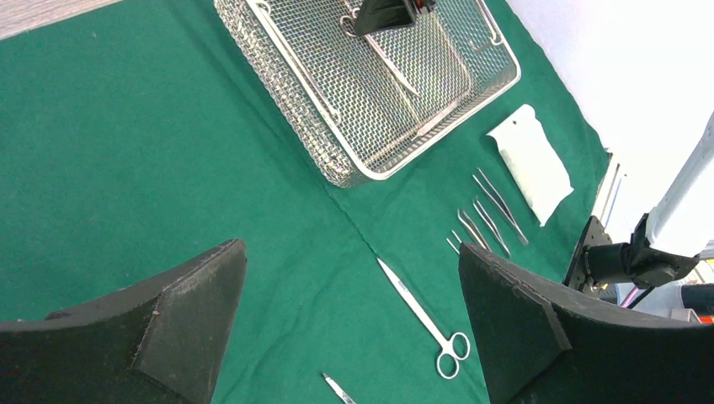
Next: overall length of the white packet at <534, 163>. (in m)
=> 0.153 m
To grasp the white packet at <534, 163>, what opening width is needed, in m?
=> 0.073 m
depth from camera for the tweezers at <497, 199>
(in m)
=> 0.521 m
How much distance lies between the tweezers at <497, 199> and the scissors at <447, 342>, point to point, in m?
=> 0.221 m
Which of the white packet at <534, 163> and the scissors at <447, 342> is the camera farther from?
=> the white packet
